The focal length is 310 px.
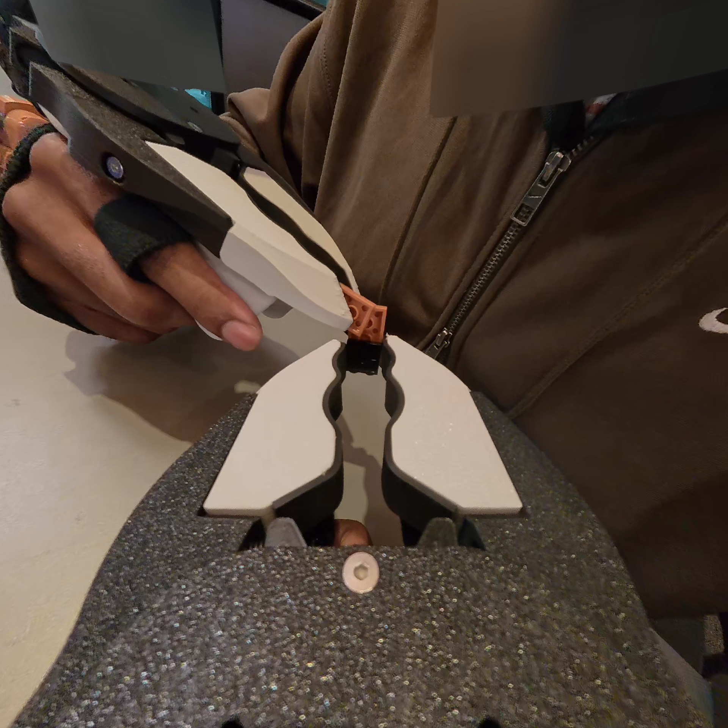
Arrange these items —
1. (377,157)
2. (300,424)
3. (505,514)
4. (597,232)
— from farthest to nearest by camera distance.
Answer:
1. (377,157)
2. (597,232)
3. (300,424)
4. (505,514)

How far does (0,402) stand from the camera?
15.5cm

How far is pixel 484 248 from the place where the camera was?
184 mm

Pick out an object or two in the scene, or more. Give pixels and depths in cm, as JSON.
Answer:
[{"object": "small black brick", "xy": [362, 357], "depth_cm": 14.0}, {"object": "orange plate", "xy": [368, 321], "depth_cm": 13.4}]

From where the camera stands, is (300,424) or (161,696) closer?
(161,696)

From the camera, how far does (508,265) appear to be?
0.584 feet

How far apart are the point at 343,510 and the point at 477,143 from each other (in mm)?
225

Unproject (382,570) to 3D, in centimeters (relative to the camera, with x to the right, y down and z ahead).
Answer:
(0.3, 3.4, 5.0)

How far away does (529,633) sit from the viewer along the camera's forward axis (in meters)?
0.043

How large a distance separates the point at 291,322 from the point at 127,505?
17.6 cm

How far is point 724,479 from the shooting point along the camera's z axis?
0.448 ft

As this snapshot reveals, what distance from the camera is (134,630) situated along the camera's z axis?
0.044 metres

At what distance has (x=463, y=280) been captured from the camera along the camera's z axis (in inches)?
7.69

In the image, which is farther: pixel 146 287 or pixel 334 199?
pixel 334 199

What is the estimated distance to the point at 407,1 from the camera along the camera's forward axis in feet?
0.616

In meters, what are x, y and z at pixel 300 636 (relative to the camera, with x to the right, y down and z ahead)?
(-0.009, 0.038, 0.043)

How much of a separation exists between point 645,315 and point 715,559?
0.126 m

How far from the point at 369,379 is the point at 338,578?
8.18 inches
